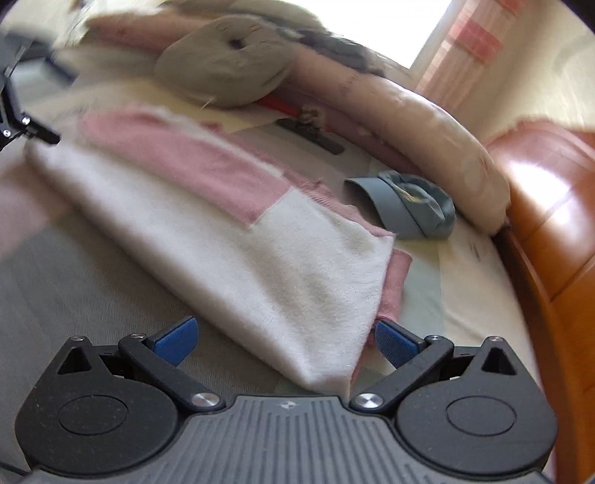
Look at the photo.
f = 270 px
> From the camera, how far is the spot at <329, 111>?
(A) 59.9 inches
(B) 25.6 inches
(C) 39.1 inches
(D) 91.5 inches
B
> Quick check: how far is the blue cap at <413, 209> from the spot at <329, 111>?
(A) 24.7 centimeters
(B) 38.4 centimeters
B
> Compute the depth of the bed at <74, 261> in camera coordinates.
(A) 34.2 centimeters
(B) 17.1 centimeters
B
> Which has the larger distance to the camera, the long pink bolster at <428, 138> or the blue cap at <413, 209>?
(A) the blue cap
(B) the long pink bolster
B
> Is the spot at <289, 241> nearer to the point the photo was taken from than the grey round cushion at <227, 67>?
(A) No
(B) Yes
B
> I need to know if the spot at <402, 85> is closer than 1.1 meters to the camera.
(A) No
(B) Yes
A
